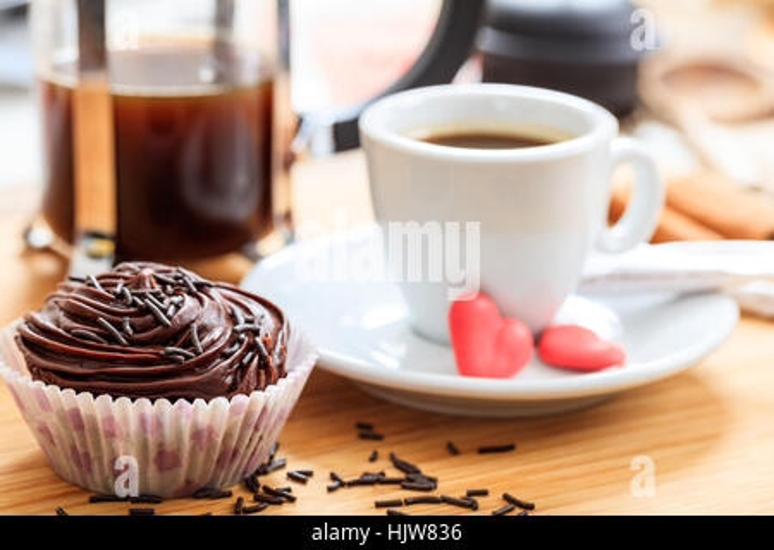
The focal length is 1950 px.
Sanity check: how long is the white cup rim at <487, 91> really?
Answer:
It comes to about 0.065 m.
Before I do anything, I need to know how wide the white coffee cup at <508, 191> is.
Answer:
Roughly 0.068 m.
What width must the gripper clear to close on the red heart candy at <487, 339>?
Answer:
It measures about 0.023 m.
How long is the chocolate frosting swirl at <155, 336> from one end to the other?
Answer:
Roughly 0.060 m at its longest.
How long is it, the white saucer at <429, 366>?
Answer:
That's around 0.122 m.
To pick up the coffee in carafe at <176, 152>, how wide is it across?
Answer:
0.064 m
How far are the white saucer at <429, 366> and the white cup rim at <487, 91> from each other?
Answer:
Best guess: 0.080 m.
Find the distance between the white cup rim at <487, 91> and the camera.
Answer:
The camera is 0.527 m from the white cup rim at <487, 91>.
